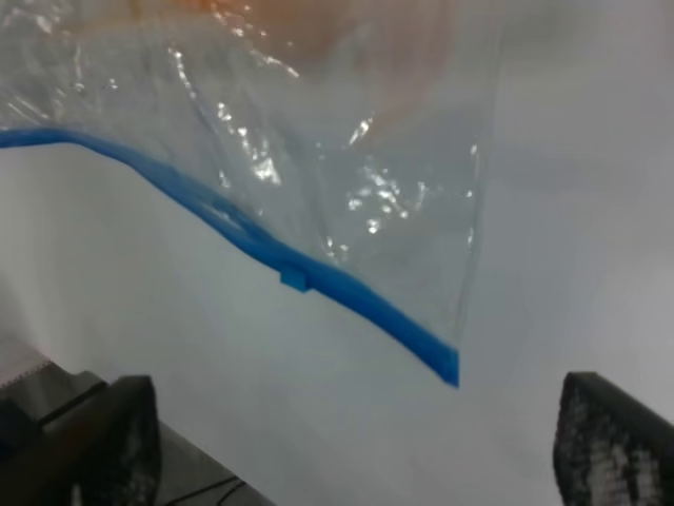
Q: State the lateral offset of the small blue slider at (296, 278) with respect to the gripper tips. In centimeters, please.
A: From here, 1.6 centimeters to the left.
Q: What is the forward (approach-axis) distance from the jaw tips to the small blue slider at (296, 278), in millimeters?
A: Looks like 71 millimeters.
